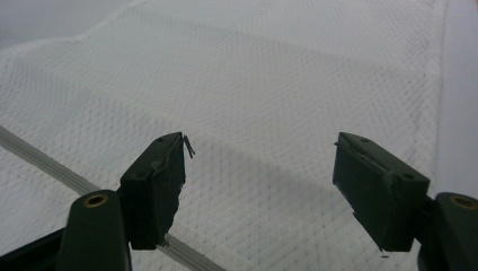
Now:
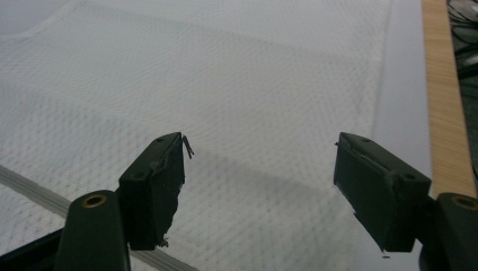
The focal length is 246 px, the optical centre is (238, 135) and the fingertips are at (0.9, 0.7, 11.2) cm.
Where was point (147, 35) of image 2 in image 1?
[192, 41]
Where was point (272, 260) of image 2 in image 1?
out of view
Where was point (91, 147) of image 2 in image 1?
[140, 147]
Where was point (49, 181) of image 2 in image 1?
[98, 178]
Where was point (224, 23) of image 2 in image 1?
[269, 31]
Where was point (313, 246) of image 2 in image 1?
out of view
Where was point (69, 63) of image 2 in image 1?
[117, 65]
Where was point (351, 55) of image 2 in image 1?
[404, 68]
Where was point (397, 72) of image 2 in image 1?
[459, 87]
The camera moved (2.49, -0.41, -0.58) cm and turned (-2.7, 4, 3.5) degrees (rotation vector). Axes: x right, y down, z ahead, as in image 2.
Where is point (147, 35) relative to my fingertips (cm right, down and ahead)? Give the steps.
In image 1: (192, 41)
Lens distortion: small
Without the rotation = (192, 41) rotated by (2.7, -4, -3.5) degrees = (167, 29)
Parallax in x = 167 - 147 = 20 px
Pixels from centre = 167 - 238 = -71 px
Depth = (focal length * move right - pixels from centre * move ahead) / parallax = (246 * 2.49 - (-71) * (-0.58)) / 20 = (612.54 - 41.18) / 20 = 571.36 / 20 = 28.6 cm
Right of the camera = (x - centre x) * depth / focal length = (147 - 238) * 28.6 / 246 = -10.6 cm
Down from the camera = (y - centre y) * depth / focal length = (35 - 135) * 28.6 / 246 = -11.6 cm
Offset = (right, down, depth) - fingertips = (-10.6, -11.6, 28.6) - (0.9, 0.7, 11.2) = (-11.5, -12.3, 17.4) cm
Is that point where the fingertips would close? no
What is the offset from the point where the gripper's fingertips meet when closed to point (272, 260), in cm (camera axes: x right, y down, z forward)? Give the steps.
In image 1: out of view, so can't triangulate
Depth by eye: about 14.5 cm
Right of the camera = (x - centre x) * depth / focal length = (272 - 238) * 14.5 / 246 = 2.0 cm
Down from the camera = (y - centre y) * depth / focal length = (260 - 135) * 14.5 / 246 = 7.4 cm
Offset = (right, down, depth) - fingertips = (2.0, 7.4, 14.5) - (0.9, 0.7, 11.2) = (1.1, 6.7, 3.3) cm
Is that point where the fingertips would close? no
